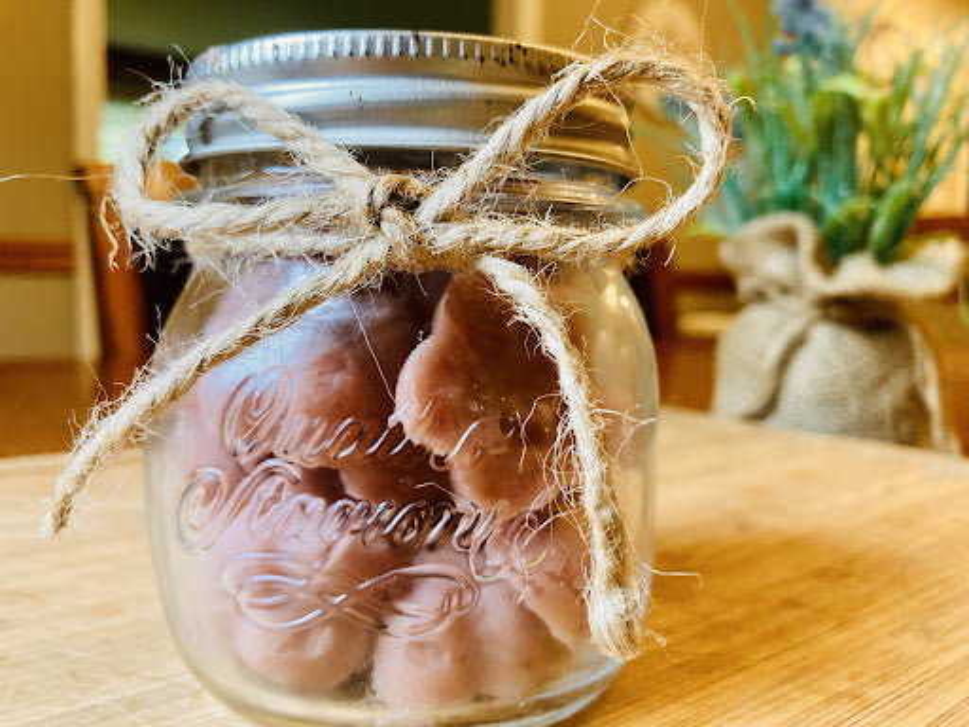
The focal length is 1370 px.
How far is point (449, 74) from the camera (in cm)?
21.7
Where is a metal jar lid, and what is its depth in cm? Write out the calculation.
Position in the image: (402, 95)
Endpoints: (190, 80), (625, 110)
Apparent size = sqrt((625 - 190)^2 + (110 - 80)^2) = 436 px
True size: about 7.0 cm
Depth = focal length * true size / apparent size = 1370 * 7.0 / 436 = 22.0 cm
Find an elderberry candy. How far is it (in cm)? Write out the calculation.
Position in the image: (315, 383)
Endpoints: (182, 409), (424, 332)
Apparent size = sqrt((424 - 182)^2 + (409 - 332)^2) = 254 px
True size: about 4.1 cm
Depth = focal length * true size / apparent size = 1370 * 4.1 / 254 = 22.1 cm
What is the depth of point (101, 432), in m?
0.218
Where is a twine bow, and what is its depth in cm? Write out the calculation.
Position in the image: (411, 245)
Endpoints: (133, 239), (684, 222)
Apparent size = sqrt((684 - 133)^2 + (239 - 222)^2) = 551 px
True size: about 8.5 cm
Depth = focal length * true size / apparent size = 1370 * 8.5 / 551 = 21.1 cm
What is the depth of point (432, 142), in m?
0.218
